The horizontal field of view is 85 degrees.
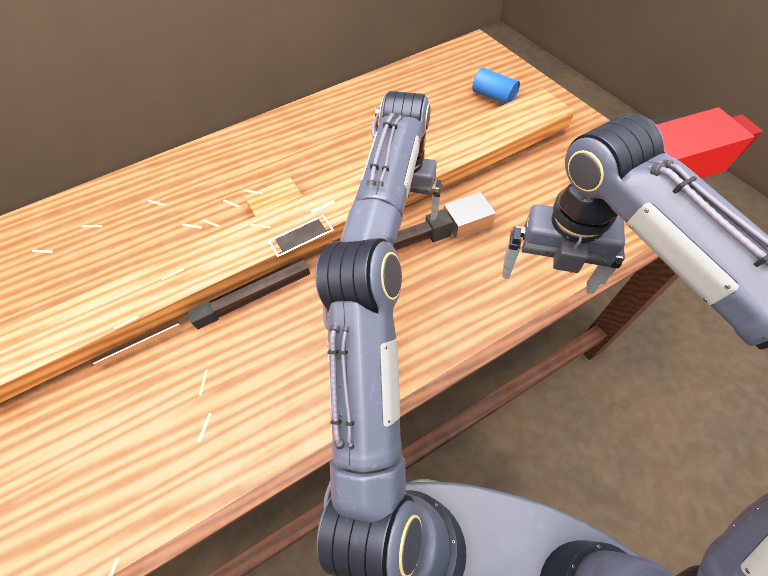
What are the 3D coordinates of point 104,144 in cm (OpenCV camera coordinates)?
(-148.1, -76.0, 222.6)

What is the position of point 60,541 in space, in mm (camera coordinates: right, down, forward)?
(-554, 434, 720)

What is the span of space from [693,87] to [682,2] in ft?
1.274

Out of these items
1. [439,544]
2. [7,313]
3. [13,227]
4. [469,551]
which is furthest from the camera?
[13,227]

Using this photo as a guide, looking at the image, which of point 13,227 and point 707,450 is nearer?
point 13,227

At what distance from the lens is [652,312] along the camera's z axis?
1.745 meters

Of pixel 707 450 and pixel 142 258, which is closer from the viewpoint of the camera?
pixel 142 258

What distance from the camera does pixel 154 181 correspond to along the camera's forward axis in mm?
1172

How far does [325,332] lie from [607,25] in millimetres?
2505

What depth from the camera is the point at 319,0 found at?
225.5cm

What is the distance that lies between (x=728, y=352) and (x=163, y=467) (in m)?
1.955

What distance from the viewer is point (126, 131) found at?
223.6 cm

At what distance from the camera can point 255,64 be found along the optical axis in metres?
2.327

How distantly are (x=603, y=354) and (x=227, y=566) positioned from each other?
4.873 feet

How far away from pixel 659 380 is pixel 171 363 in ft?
5.465

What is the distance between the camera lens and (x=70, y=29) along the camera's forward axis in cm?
181.5

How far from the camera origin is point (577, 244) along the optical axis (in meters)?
0.496

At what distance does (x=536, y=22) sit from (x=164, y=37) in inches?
87.45

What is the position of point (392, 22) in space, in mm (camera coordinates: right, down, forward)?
(52, -1622, 2567)

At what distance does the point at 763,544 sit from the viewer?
14.84 inches

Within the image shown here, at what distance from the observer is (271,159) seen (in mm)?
1196

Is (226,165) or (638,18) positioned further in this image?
(638,18)

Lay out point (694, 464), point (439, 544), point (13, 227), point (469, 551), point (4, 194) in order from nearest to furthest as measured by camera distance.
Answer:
1. point (439, 544)
2. point (469, 551)
3. point (13, 227)
4. point (694, 464)
5. point (4, 194)
